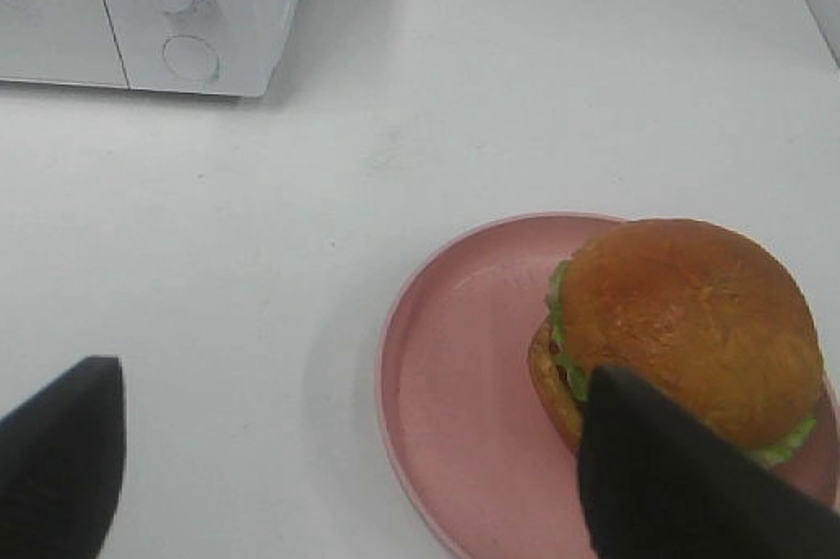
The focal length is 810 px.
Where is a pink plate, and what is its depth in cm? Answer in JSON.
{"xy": [481, 460], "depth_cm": 36.8}
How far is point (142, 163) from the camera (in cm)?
50.9
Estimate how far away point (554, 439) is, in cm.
37.5
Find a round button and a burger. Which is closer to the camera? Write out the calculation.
Round button: at (189, 57), depth: about 51.4 cm
Burger: at (679, 301), depth: about 31.2 cm
Depths: 31.2 < 51.4
Closer to the camera: burger
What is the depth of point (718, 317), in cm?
30.5
